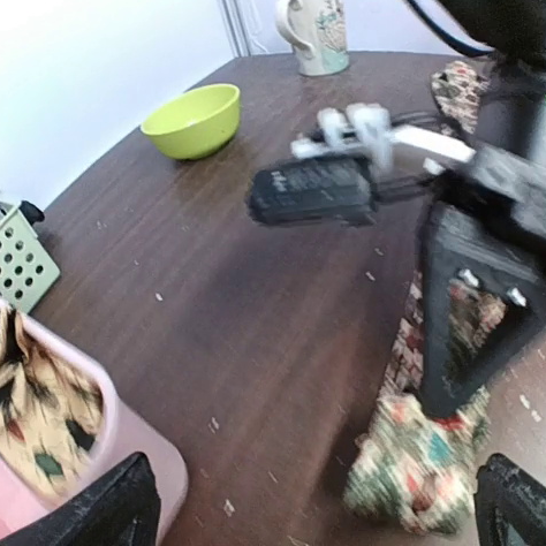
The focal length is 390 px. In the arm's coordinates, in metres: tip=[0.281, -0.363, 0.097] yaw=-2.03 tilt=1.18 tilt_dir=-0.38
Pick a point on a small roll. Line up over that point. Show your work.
Small roll: pixel (416, 460)
Going straight down, the gripper lands at: (350, 521)
Error right in the image ~ 0.029 m
Error up in the image ~ 0.018 m
Image right, in the arm's axes = (cos(yaw), sin(yaw)) = (cos(-2.03), sin(-2.03)) = (-0.443, -0.896)
Image up, in the arm's axes = (-sin(yaw), cos(yaw)) = (0.896, -0.443)
Move = error right * image right + error up * image up = 0.029 * (-0.443, -0.896) + 0.018 * (0.896, -0.443) = (0.003, -0.034) m
Target = tip + move = (0.281, -0.363) + (0.003, -0.034) = (0.284, -0.397) m
Length of the move = sqrt(0.003**2 + (-0.034)**2) = 0.034 m
Lined up before moving (within 0.02 m)? 0.034 >= 0.02, so no
